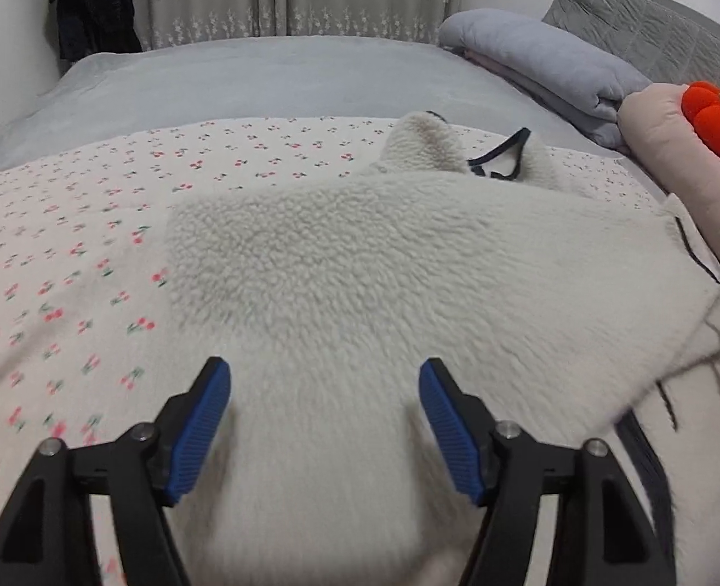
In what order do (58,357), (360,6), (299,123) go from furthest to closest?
1. (360,6)
2. (299,123)
3. (58,357)

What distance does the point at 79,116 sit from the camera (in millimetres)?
380

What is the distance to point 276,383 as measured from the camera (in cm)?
13.1

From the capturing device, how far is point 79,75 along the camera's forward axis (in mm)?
566

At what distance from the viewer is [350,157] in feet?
0.983

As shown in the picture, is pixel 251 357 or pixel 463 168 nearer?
pixel 251 357

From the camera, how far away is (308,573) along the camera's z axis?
3.32 inches

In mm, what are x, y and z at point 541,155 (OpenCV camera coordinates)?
(174, -127, 267)

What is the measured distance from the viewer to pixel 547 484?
0.219 feet

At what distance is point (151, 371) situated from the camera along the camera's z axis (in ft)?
0.416

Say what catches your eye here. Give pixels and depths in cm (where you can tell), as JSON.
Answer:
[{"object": "large white fleece garment", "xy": [392, 283], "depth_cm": 15.7}, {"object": "folded grey blanket", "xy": [546, 58], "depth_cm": 64.4}, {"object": "pink pillow", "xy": [667, 151]}, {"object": "cherry-print sheet", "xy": [63, 260]}]

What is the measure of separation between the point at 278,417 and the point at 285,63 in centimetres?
73.2

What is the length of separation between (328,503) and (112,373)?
0.364 ft

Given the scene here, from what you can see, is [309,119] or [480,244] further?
[309,119]

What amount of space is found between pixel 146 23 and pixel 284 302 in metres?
2.183

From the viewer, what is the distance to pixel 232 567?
0.081m

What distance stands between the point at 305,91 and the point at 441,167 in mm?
350

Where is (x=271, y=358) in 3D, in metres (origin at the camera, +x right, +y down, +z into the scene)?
(-0.037, 0.028, 0.138)
